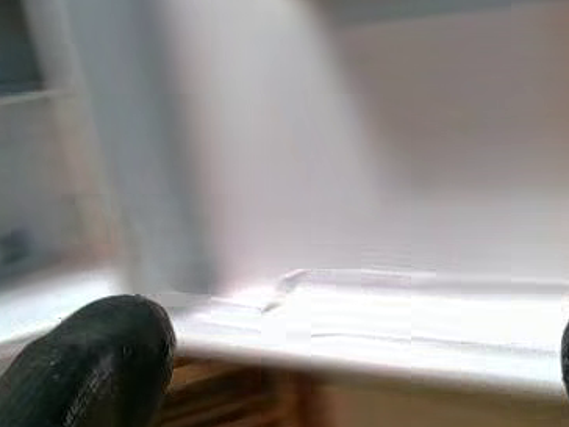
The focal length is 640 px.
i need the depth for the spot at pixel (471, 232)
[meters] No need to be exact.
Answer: about 0.37 meters
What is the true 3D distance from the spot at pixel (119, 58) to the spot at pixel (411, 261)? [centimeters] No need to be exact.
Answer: about 22 centimeters
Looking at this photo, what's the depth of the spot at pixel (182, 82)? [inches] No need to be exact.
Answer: about 17 inches
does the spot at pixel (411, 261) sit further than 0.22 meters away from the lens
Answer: yes
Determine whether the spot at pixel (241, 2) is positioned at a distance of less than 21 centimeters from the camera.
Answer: no
